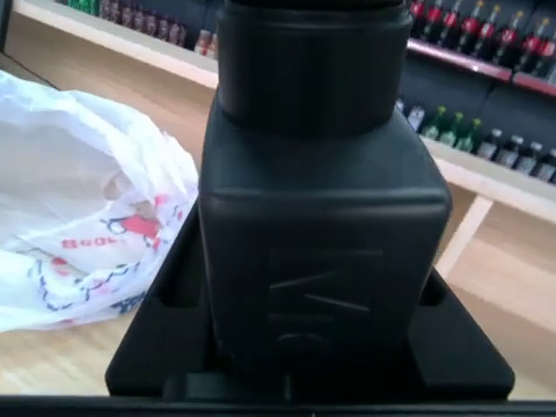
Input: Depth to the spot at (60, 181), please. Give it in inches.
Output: ~18.3 in
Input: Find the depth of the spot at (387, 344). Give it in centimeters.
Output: ~7.1 cm
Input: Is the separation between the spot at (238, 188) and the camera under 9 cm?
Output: yes
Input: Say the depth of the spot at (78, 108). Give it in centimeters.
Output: ~41.6 cm
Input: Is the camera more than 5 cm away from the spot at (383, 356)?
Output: yes
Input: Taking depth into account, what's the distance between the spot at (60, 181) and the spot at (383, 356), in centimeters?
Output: ~49.6 cm
